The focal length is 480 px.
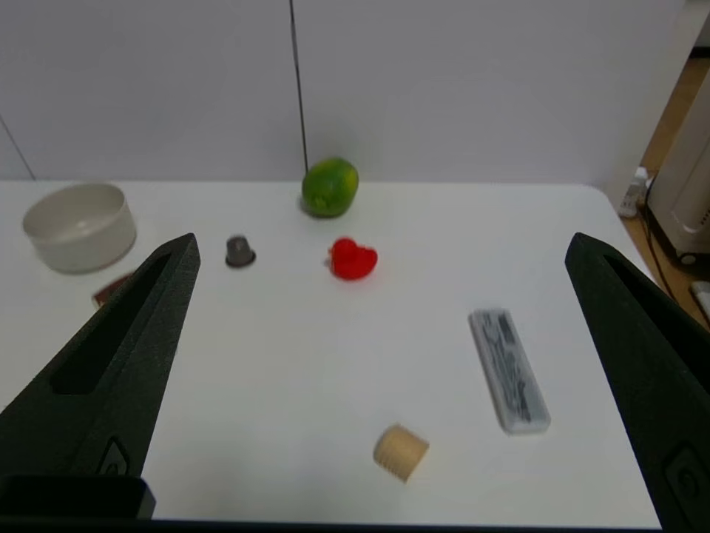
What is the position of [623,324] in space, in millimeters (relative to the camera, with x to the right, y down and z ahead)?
(55, 12, 101)

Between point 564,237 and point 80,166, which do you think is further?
point 80,166

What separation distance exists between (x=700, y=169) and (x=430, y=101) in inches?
50.84

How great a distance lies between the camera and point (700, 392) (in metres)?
0.08

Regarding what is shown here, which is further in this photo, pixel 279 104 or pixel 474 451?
pixel 279 104

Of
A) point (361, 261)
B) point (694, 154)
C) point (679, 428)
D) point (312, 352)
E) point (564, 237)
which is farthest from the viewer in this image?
point (694, 154)

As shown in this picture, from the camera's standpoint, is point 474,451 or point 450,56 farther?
point 450,56

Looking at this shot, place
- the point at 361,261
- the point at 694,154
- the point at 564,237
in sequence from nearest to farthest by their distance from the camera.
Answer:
1. the point at 361,261
2. the point at 564,237
3. the point at 694,154

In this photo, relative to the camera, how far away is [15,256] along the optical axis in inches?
22.55

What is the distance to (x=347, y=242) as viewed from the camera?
0.52 metres

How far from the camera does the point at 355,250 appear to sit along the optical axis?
52.0 cm

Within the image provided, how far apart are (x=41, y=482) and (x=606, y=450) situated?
0.42 metres

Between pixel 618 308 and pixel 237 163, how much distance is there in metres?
0.62

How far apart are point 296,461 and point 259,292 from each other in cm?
20.0

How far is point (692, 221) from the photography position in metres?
1.51

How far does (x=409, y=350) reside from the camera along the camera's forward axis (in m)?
0.46

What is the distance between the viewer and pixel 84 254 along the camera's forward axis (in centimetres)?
52.1

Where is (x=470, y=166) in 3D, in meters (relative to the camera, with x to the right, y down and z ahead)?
(0.153, -0.133, 0.648)

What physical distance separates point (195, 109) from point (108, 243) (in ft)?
0.67

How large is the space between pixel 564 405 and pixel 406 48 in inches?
16.00

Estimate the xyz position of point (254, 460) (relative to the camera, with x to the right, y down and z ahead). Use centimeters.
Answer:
(-8.1, 15.5, 38.0)

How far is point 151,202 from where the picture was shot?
0.66m

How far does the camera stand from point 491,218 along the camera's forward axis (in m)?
0.62
